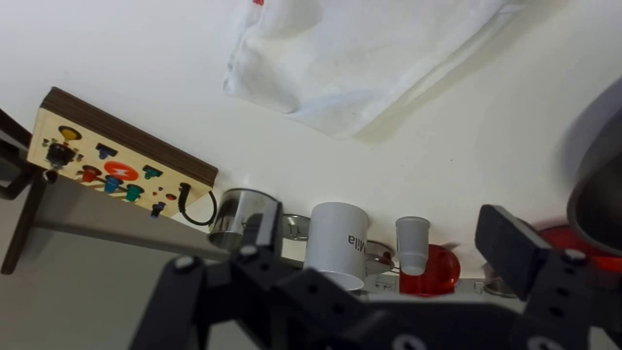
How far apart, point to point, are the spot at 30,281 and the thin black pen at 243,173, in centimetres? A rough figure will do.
This image doesn't seem to have a thin black pen in it.
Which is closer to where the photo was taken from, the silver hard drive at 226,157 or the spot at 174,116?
The camera can't see the silver hard drive from here.
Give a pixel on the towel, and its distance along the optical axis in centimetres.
350,58, 29cm
